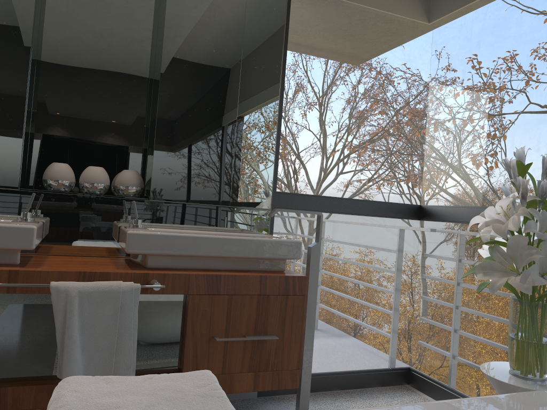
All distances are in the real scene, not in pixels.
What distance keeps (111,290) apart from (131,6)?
4.98 ft

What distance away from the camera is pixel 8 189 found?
79.4 inches

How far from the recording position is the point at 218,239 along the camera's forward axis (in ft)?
6.40

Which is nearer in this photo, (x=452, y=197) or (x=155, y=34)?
(x=155, y=34)

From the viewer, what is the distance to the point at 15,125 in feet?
6.59

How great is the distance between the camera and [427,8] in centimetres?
286

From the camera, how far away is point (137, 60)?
7.96 ft

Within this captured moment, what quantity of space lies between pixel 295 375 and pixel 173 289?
66 centimetres

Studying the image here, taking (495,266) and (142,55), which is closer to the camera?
(495,266)

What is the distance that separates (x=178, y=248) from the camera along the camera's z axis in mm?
1889

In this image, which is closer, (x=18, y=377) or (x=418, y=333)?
(x=18, y=377)

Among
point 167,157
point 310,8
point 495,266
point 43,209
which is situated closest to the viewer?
point 495,266

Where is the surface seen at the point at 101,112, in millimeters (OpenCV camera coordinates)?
(-857, -439, 2363)

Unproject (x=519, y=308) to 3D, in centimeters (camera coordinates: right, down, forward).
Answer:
(83, 36, 159)

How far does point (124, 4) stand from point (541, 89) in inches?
149

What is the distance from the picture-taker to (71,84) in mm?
2308

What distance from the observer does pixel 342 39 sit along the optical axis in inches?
315

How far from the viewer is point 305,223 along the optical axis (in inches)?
197

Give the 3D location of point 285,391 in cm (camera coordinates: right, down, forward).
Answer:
(6, 102, 253)

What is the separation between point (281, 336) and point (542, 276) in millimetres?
1012

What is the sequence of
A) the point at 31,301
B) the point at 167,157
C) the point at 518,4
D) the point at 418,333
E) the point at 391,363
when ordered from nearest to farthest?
the point at 31,301
the point at 167,157
the point at 518,4
the point at 391,363
the point at 418,333

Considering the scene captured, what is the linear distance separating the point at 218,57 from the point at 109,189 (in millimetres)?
858

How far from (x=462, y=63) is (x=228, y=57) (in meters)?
3.66
